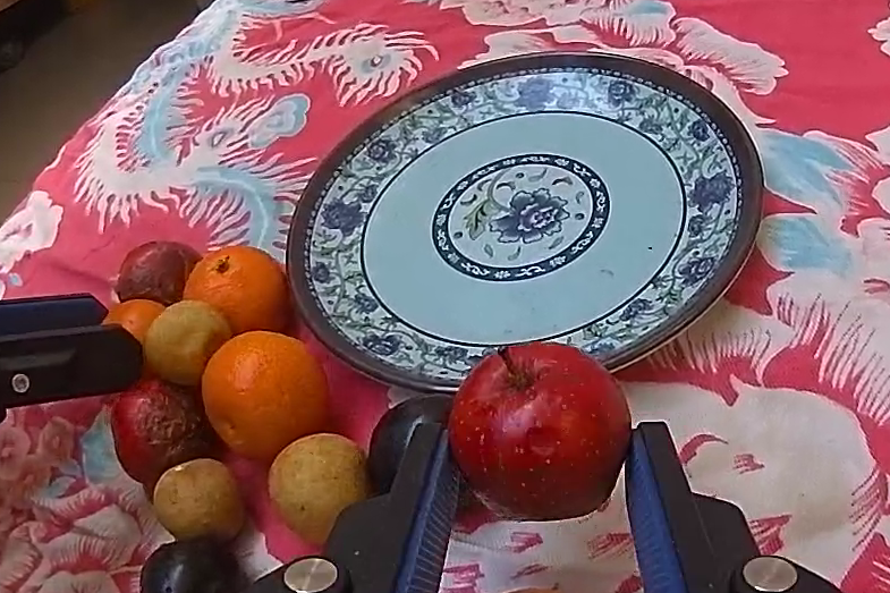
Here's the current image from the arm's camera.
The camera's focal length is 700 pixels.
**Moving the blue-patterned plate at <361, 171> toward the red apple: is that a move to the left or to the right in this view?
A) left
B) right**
B)

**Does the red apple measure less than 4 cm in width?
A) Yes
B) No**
A)

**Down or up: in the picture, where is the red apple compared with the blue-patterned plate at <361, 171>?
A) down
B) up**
A)

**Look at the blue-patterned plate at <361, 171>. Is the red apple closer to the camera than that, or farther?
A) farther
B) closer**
B)

